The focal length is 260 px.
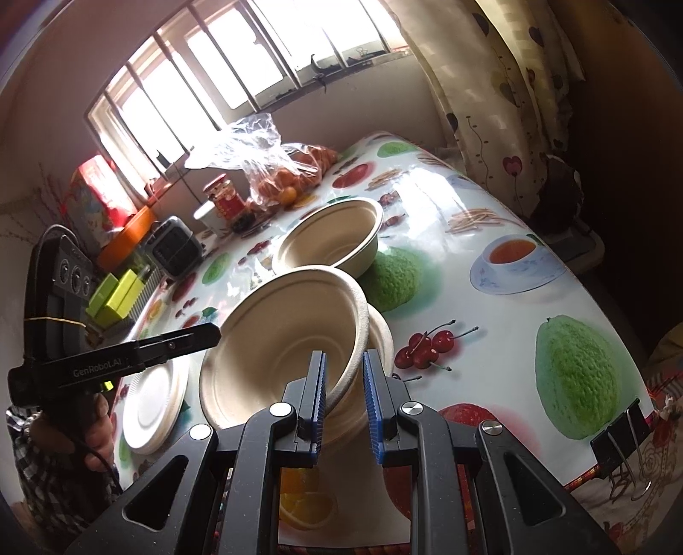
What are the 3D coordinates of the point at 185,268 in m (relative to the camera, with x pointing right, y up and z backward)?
(-0.380, 0.053, -0.565)

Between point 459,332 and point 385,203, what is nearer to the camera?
point 459,332

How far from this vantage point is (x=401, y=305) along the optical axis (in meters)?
0.23

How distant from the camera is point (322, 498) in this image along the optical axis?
0.14 meters

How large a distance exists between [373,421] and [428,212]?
269 millimetres

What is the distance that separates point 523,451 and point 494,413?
0.316 ft

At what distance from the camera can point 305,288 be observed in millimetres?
194

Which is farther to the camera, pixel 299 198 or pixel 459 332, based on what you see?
pixel 299 198

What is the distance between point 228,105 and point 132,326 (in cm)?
75.2

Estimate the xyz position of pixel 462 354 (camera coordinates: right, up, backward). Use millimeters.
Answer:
(88, -46, -170)

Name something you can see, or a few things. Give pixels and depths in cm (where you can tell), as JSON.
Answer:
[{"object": "fruit-print table", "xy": [491, 332], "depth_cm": 16.8}, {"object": "single beige bowl", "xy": [332, 238], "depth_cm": 32.2}, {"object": "binder clip", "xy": [619, 430]}]

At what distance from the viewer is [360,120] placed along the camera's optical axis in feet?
2.08

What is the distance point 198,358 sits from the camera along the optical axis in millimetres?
318

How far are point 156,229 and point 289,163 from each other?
0.36m

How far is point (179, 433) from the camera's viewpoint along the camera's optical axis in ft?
0.79

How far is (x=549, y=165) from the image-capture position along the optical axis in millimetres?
447

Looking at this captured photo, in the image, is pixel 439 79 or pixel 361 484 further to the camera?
pixel 439 79

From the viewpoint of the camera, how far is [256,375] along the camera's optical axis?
19.0 centimetres
